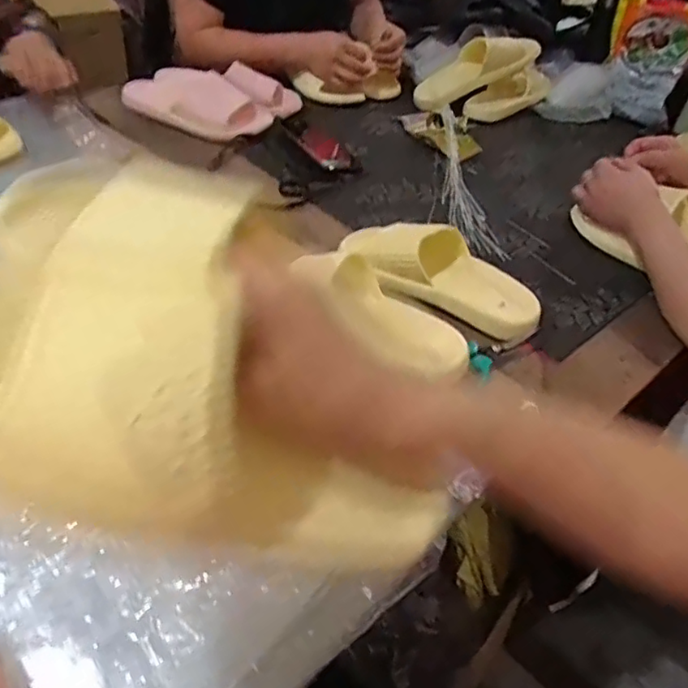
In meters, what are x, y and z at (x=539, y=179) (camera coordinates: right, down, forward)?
(0.322, -0.270, 0.990)

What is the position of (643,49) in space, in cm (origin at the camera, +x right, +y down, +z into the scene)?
(60.2, -59.2, 121.2)

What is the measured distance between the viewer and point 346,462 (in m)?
0.287

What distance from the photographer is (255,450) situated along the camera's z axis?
0.871 ft

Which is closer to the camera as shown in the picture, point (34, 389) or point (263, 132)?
point (34, 389)

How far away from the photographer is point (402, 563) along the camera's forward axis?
28.2 centimetres

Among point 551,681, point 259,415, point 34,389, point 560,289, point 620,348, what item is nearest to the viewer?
point 34,389

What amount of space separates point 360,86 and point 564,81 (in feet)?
1.463

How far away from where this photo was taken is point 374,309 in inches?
24.91

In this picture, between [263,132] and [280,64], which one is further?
[280,64]

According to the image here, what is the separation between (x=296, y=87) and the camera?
116.4 cm

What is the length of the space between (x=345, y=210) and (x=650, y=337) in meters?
0.436

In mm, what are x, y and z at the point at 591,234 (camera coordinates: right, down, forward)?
(350, -154, 852)

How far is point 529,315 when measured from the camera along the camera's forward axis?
66.4 centimetres

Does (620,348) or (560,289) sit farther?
(560,289)

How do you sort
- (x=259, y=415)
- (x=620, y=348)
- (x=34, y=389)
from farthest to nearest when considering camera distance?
(x=620, y=348), (x=259, y=415), (x=34, y=389)

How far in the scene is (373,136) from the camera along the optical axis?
107.3 cm

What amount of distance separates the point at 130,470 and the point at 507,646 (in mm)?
1117

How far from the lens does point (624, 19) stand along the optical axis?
123.0 cm

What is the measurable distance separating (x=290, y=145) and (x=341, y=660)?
2.399 ft

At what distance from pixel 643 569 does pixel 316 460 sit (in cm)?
17.1

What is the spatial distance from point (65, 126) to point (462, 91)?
72.5 cm

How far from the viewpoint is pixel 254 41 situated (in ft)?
3.679
